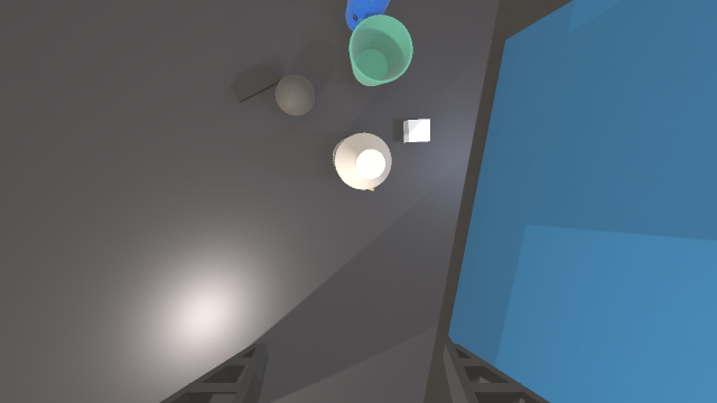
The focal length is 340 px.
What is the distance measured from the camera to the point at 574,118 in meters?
0.777

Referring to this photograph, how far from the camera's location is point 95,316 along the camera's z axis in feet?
1.771

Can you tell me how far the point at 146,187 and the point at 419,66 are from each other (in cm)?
46.2

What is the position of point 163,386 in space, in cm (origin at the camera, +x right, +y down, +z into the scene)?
(-33.0, 31.3, 57.0)

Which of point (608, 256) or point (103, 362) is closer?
point (103, 362)

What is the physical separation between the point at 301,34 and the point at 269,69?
0.244 ft

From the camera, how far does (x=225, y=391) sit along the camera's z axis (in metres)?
0.099

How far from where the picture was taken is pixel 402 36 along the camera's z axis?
17.28 inches

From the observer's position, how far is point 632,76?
63.9 cm

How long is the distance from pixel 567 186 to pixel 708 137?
281 millimetres

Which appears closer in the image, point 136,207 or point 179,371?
point 136,207

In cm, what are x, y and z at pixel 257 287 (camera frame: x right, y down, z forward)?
(-16.8, 14.2, 55.9)

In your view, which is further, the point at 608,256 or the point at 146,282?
the point at 608,256

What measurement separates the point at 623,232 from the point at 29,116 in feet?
3.227

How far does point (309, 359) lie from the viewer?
589 mm

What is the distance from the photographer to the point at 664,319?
52.8 centimetres

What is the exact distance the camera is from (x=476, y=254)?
3.778ft
